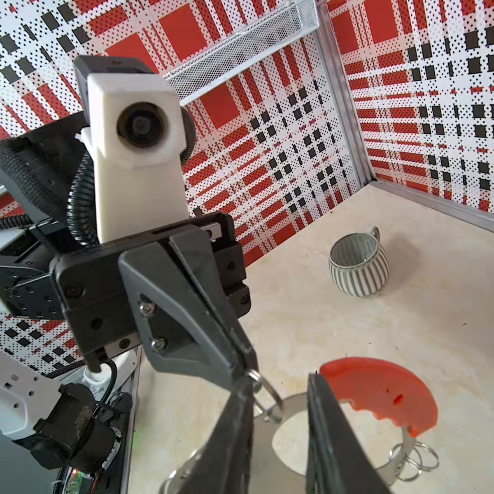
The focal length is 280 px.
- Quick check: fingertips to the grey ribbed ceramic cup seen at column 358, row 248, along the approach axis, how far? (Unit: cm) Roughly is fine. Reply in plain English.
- Measured along the approach axis, the fingertips are short of the grey ribbed ceramic cup seen at column 358, row 248 by 39 centimetres.
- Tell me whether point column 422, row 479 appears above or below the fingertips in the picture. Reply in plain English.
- In the picture, point column 422, row 479 is below the fingertips.
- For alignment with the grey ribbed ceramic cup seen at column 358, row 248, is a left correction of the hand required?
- No
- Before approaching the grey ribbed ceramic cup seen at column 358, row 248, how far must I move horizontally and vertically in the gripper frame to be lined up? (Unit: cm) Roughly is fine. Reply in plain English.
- To center the grey ribbed ceramic cup seen at column 358, row 248 on the tool axis, the gripper moves 15 centimetres right and 15 centimetres down.
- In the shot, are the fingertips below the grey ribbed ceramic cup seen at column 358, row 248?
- Yes.
